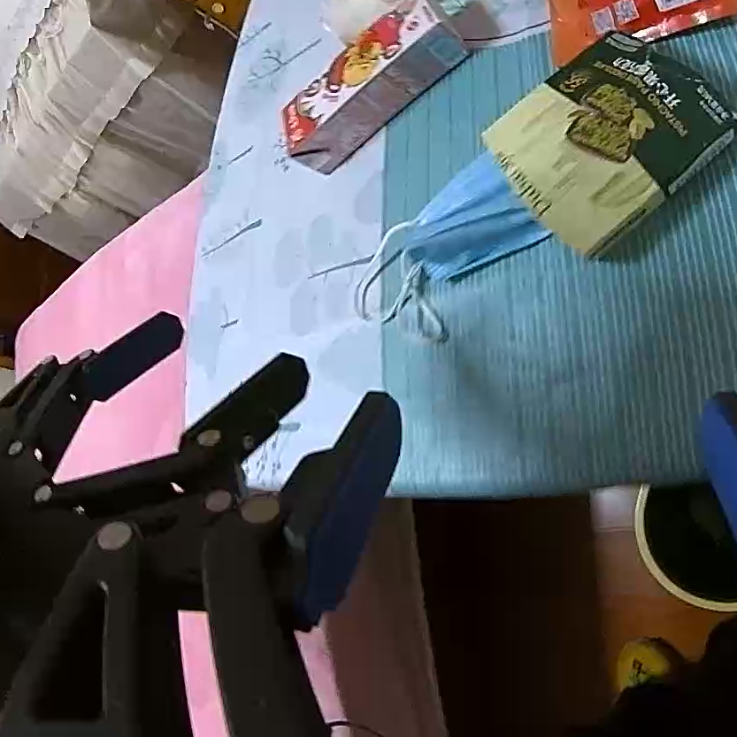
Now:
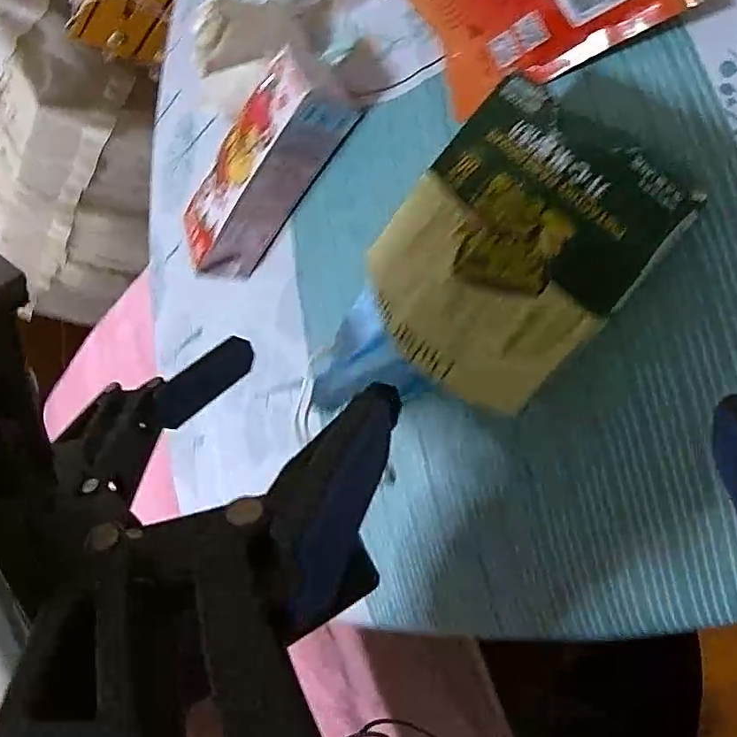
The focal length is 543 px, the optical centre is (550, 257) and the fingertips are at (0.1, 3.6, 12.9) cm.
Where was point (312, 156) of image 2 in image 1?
[421, 77]
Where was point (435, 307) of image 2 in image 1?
[547, 161]
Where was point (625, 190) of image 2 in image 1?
[690, 106]
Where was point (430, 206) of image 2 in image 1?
[545, 102]
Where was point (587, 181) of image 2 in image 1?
[666, 95]
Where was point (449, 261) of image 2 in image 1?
[563, 131]
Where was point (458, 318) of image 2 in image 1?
[564, 169]
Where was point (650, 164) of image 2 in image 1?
[708, 92]
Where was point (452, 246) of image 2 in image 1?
[565, 123]
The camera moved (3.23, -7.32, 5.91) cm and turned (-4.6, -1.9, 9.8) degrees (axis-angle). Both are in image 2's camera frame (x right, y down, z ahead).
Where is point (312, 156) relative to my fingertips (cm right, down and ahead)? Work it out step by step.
In image 1: (421, 77)
Lens distortion: significant, but it mostly cancels in the depth
Corrected for the turn = (421, 77) rotated by (4.6, 1.9, -9.8) degrees = (403, 53)
Shift in y = 53 − 156 = -103 px
Pixels from centre = 53 − 257 = -204 px
Depth = (focal length × move down − pixels from centre × move ahead) ÷ shift = (543 × (-7.32) − (-204) × 5.91) ÷ (-103) = (-3974.76 − (-1205.64)) ÷ (-103) = -2769.12 ÷ (-103) = 26.9 cm
Right of the camera ≈ -12.8 cm
Down from the camera ≈ -5.4 cm
Offset = (right, down, depth) − fingertips = (-12.8, -5.4, 26.9) − (0.1, 3.6, 12.9) = (-12.9, -9.0, 14.0) cm
Between the fingers? no
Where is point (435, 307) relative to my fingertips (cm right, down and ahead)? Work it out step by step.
In image 1: (547, 161)
Lens distortion: small
Corrected for the turn = (547, 161) rotated by (4.6, 1.9, -9.8) degrees = (545, 116)
Shift in y = 116 − 307 = -191 px
Pixels from centre = 116 − 257 = -141 px
Depth = (focal length × move down − pixels from centre × move ahead) ÷ shift = (543 × (-7.32) − (-141) × 5.91) ÷ (-191) = (-3974.76 − (-833.31)) ÷ (-191) = -3141.45 ÷ (-191) = 16.4 cm
Right of the camera = (x − centre x) × depth ÷ focal length = (435 − 550) × 16.4 ÷ 543 = -3.5 cm
Down from the camera = (y − centre y) × depth ÷ focal length = (307 − 257) × 16.4 ÷ 543 = 1.5 cm
Offset = (right, down, depth) − fingertips = (-3.5, 1.5, 16.4) − (0.1, 3.6, 12.9) = (-3.6, -2.1, 3.5) cm
Between the fingers? no
